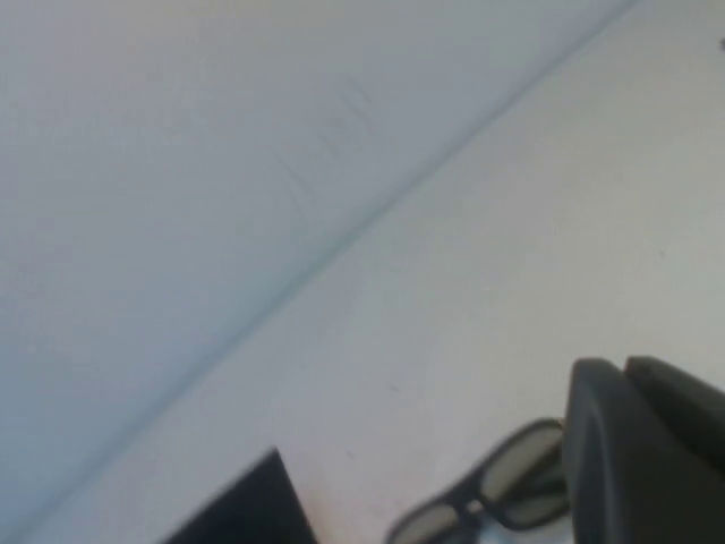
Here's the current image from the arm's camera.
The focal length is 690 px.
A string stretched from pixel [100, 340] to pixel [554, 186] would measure 49.4cm.
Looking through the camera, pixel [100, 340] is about 74.5cm away.
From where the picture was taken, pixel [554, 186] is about 59.1cm away.
